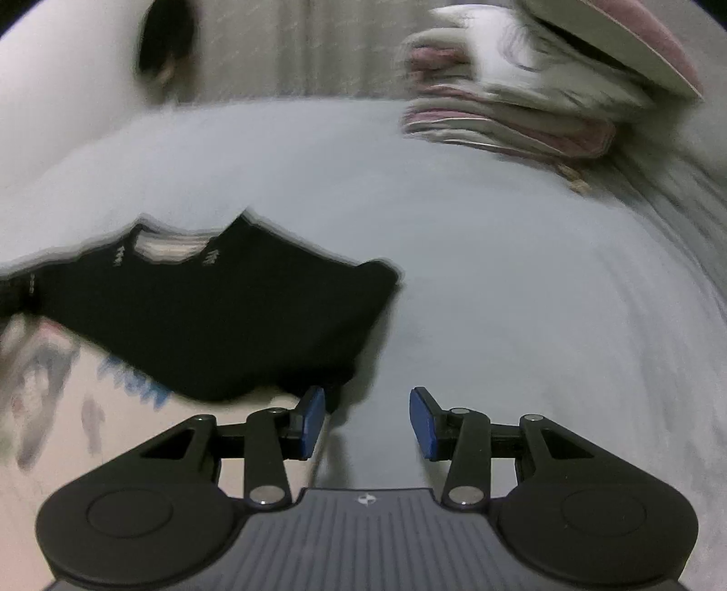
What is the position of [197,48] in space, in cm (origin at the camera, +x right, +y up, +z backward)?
(-126.1, 198.8, -170.6)

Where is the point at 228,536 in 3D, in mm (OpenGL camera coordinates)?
(-22, -36, -42)

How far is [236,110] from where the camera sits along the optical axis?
935 millimetres

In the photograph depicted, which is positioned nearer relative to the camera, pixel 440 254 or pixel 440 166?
pixel 440 254

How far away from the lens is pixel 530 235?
0.34m

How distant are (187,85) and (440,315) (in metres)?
2.83

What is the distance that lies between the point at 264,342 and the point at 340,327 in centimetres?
4.9

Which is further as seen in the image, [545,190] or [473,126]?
[473,126]

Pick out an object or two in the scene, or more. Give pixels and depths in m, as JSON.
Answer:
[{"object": "black garment", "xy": [218, 318], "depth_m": 0.222}]

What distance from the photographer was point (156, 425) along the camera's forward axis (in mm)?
158

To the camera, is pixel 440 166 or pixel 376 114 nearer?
pixel 440 166

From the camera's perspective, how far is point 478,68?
48.5cm

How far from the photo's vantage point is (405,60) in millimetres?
609

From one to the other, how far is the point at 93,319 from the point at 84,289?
54 mm

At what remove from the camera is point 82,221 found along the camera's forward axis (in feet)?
1.19

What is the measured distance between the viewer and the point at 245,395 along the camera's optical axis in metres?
0.18

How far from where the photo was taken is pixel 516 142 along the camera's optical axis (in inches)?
23.32

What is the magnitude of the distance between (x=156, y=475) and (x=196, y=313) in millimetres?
192
